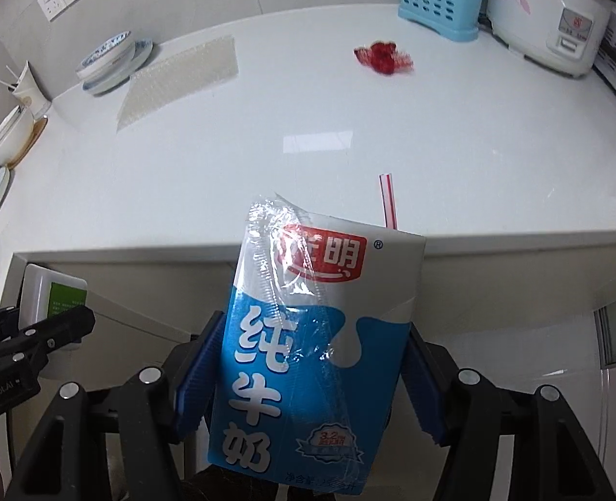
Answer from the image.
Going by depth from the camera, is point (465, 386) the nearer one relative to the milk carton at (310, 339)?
Yep

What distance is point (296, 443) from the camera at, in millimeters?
I'd say 89 mm.

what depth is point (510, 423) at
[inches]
Around 2.3 in.

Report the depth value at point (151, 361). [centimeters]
It's about 74.5 cm away.

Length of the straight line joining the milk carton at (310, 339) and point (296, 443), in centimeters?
Just about 3.9 cm.

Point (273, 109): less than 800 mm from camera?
Yep

